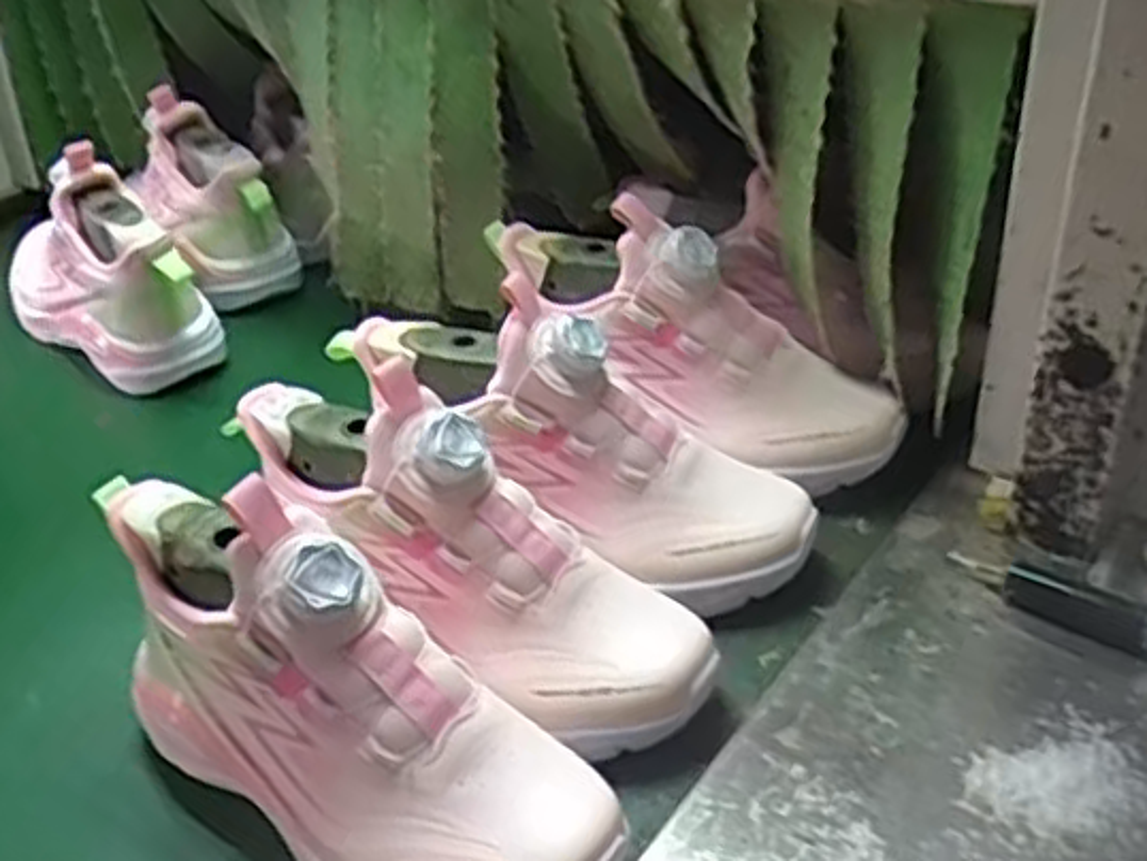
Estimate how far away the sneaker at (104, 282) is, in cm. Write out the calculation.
Edges: (54, 162), (220, 365)
Physical span across the view ≈ 17.0 cm
Span in pixels = sqrt((220 - 54)^2 + (365 - 162)^2) = 262 px
Focal length ≈ 1200 px
Depth = focal length * physical span / span in pixels = 1200 * 17.0 / 262 = 77.9 cm
